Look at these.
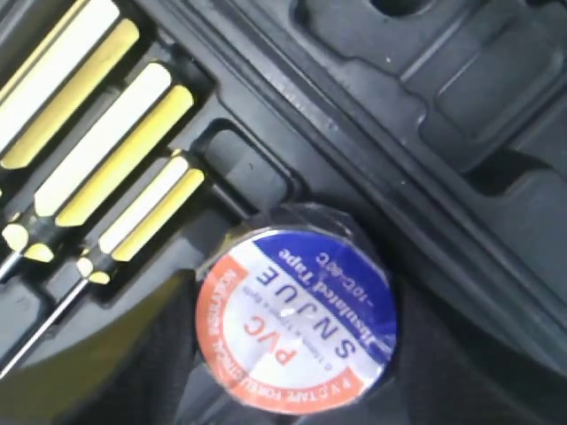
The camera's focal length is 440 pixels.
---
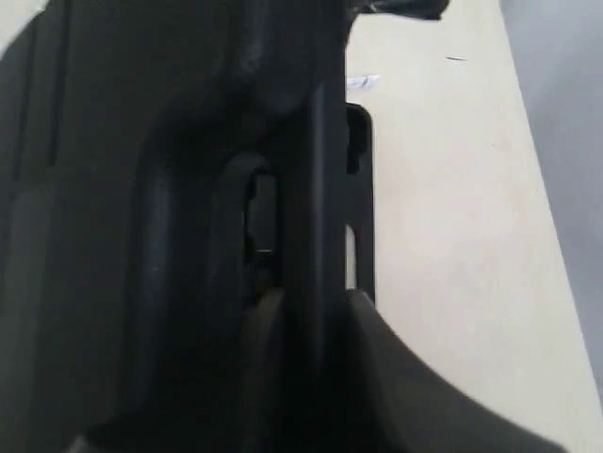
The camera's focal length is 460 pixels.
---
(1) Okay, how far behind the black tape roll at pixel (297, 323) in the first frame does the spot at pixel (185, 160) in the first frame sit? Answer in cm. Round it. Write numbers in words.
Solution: two centimetres
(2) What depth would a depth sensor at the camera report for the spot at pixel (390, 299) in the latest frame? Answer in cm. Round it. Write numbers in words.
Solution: thirty-six centimetres
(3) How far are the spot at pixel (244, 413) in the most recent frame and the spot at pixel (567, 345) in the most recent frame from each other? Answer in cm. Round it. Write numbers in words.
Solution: forty-six centimetres
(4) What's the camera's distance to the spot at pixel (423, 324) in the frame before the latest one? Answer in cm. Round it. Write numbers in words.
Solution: nine centimetres
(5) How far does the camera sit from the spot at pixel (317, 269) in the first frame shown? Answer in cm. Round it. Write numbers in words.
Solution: ten centimetres
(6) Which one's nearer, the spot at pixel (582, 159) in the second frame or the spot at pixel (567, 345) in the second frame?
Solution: the spot at pixel (567, 345) in the second frame
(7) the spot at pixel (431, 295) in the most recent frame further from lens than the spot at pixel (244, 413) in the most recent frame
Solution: yes
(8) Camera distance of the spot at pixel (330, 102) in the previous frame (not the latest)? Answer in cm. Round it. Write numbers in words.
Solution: twelve centimetres
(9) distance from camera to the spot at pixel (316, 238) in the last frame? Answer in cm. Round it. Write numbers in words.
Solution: ten centimetres
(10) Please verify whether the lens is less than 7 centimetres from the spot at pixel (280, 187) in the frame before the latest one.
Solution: no
